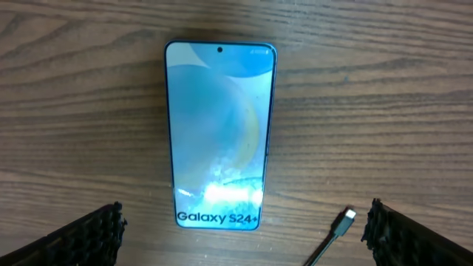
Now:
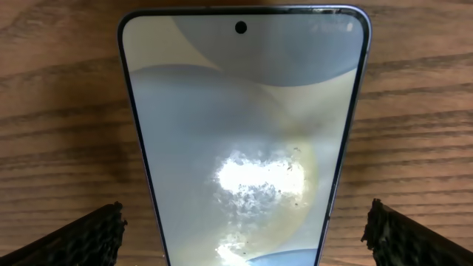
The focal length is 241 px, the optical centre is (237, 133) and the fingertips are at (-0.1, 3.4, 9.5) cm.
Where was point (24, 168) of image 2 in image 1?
[98, 120]
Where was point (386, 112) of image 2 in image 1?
[294, 95]
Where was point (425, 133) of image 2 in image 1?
[315, 108]
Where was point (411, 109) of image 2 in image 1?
[306, 94]
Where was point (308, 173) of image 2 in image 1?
[253, 125]
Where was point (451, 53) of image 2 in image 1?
[320, 67]
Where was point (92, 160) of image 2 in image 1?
[136, 117]
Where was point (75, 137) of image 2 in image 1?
[130, 102]
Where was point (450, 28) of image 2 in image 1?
[317, 55]
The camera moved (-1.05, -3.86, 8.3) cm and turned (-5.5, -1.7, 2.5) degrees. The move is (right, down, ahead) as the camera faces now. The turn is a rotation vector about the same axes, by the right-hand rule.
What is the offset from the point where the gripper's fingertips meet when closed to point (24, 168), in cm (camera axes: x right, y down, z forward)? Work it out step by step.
In image 1: (98, 120)
Lens distortion: small
Without the rotation = (98, 120) rotated by (5.5, 1.7, -2.5) degrees = (105, 103)
Shift in x = 105 - 24 = 81 px
Pixels from centre = 105 - 237 = -132 px
Depth = (focal length * move right - pixels from centre * move ahead) / shift = (241 * (-1.05) - (-132) * 8.3) / 81 = (-253.05 - (-1095.6)) / 81 = 842.55 / 81 = 10.4 cm
Right of the camera = (x - centre x) * depth / focal length = (24 - 237) * 10.4 / 241 = -9.2 cm
Down from the camera = (y - centre y) * depth / focal length = (168 - 133) * 10.4 / 241 = 1.5 cm
From the fingertips = (right, down, depth) - fingertips = (-9.2, 1.5, 10.4) - (-0.1, 3.4, 9.5) = (-9.1, -1.9, 0.9) cm
Between the fingers? no
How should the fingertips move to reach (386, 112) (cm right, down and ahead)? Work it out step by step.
In image 1: (294, 95)
Lens distortion: small
Without the rotation = (294, 95) rotated by (5.5, 1.7, -2.5) degrees = (301, 68)
Shift in x = 301 - 386 = -85 px
Pixels from centre = 301 - 237 = 64 px
Depth = (focal length * move right - pixels from centre * move ahead) / shift = (241 * (-1.05) - 64 * 8.3) / (-85) = (-253.05 - 531.2) / (-85) = -784.25 / (-85) = 9.2 cm
Right of the camera = (x - centre x) * depth / focal length = (386 - 237) * 9.2 / 241 = 5.7 cm
Down from the camera = (y - centre y) * depth / focal length = (112 - 133) * 9.2 / 241 = -0.8 cm
From the fingertips = (right, down, depth) - fingertips = (5.7, -0.8, 9.2) - (-0.1, 3.4, 9.5) = (5.8, -4.2, -0.3) cm
Between the fingers? no
